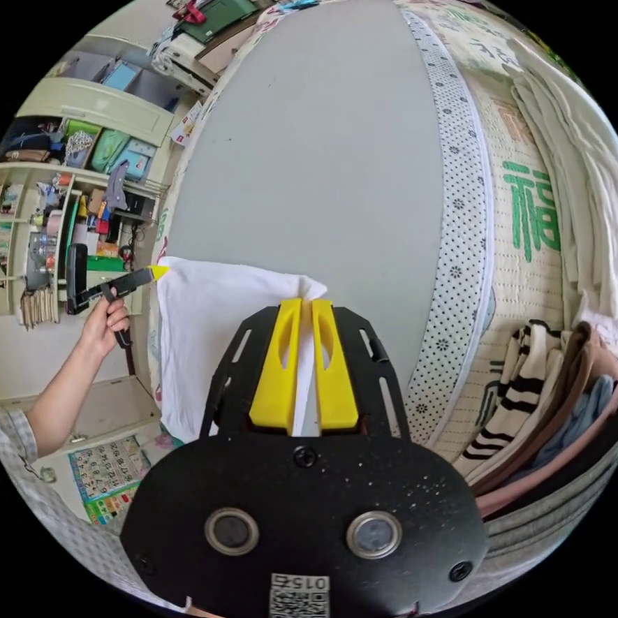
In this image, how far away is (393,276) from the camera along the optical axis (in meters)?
0.15

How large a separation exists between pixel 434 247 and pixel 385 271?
0.05 m

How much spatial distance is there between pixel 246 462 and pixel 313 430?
187 mm

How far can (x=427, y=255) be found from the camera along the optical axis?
0.14 metres

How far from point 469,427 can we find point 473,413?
16 mm

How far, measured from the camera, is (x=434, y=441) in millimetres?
139

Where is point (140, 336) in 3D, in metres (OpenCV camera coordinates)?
(-1.740, 0.288, 1.577)

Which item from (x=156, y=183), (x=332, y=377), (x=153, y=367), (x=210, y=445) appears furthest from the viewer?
(x=156, y=183)

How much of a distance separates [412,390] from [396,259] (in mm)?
113

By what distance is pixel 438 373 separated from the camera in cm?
13.9

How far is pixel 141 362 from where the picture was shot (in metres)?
1.62

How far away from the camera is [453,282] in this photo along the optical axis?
0.13 m

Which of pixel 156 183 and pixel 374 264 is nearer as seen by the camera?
pixel 374 264

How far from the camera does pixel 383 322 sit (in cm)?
15.8

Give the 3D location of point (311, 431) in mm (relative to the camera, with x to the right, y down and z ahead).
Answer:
(2, 140, 201)

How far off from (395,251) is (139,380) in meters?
2.71

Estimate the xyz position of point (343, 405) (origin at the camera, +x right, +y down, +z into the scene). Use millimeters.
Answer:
(12, 33, 63)

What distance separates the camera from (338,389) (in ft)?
0.23

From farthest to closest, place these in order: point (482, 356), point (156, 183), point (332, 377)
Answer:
point (156, 183) > point (482, 356) > point (332, 377)

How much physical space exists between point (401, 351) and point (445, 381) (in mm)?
49

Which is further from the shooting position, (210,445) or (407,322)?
(407,322)

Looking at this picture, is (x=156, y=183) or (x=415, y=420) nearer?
(x=415, y=420)

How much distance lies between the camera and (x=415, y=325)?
0.15 metres
